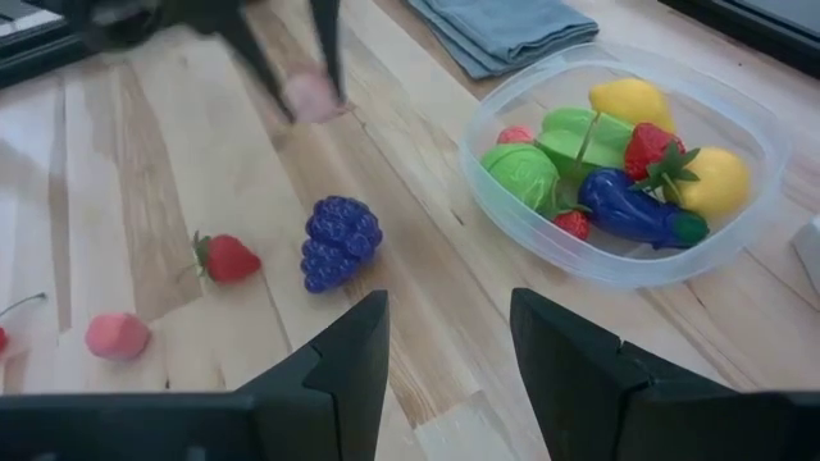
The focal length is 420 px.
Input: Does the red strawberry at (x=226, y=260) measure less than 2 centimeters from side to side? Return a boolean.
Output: false
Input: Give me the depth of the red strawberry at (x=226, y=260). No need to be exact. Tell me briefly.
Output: Depth: 28 centimeters.
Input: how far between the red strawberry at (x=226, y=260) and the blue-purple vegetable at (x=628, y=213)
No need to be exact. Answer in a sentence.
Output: That's roughly 25 centimeters.
